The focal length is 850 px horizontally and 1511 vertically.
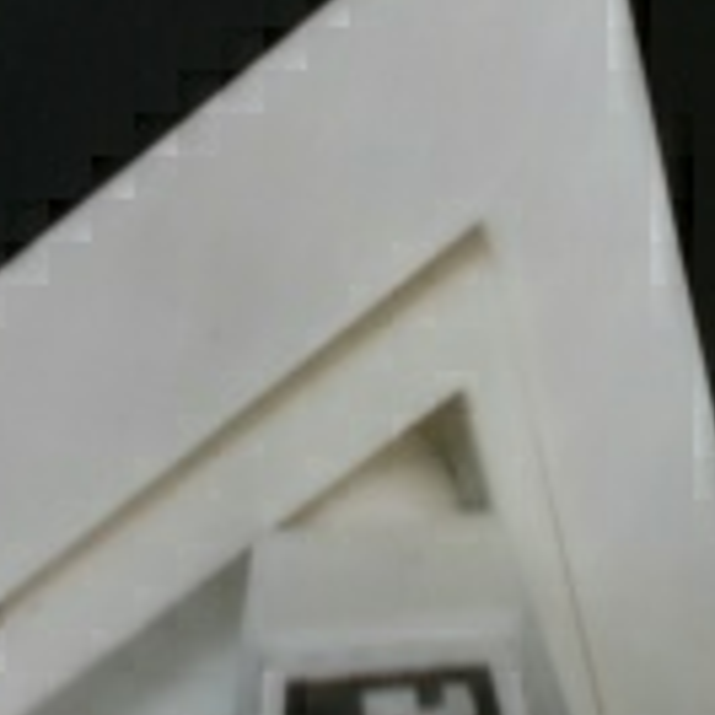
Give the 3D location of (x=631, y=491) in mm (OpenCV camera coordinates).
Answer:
(33, 9, 102)

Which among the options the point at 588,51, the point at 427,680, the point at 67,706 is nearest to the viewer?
the point at 427,680

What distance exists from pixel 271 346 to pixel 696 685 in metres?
0.057

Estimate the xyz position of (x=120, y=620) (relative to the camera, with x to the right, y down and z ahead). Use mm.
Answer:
(-29, 18, 105)

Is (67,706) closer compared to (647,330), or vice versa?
(647,330)

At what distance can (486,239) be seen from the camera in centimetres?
9.8

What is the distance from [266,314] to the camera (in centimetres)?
9.9

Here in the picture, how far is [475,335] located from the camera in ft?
0.328

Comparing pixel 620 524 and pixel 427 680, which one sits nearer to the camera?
pixel 427 680

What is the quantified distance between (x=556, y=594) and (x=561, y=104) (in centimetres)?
3.4

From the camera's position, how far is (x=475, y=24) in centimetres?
9.5

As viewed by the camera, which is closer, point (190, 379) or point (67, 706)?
point (190, 379)

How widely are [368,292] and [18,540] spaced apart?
45 millimetres

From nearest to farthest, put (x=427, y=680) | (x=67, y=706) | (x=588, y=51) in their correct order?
(x=427, y=680)
(x=588, y=51)
(x=67, y=706)

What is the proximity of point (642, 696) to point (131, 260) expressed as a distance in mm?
69

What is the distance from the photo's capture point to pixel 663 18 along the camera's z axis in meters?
0.124

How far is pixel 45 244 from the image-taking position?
0.098 meters

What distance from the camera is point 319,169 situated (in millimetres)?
97

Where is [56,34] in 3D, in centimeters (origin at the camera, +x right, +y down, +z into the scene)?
(-4.3, -2.6, 12.3)

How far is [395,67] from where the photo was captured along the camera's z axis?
0.096 m

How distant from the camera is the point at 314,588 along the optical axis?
3.28 inches

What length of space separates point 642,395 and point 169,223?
0.056m
